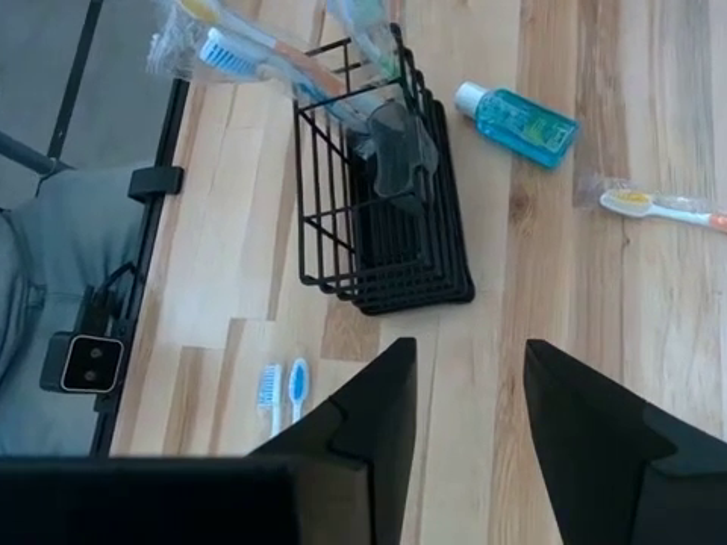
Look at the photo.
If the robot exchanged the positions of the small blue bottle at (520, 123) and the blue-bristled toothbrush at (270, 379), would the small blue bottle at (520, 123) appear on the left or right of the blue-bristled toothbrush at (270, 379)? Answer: Left
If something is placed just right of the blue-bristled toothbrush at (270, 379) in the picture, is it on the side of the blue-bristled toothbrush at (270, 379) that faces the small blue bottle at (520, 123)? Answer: Yes
